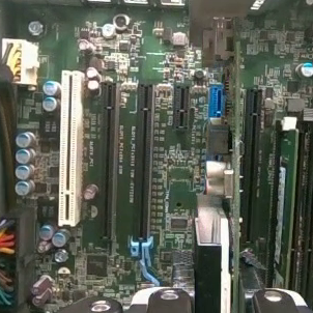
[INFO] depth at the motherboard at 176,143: 0.239 m
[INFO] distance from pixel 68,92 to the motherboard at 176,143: 0.067 m
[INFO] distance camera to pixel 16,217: 0.226 m
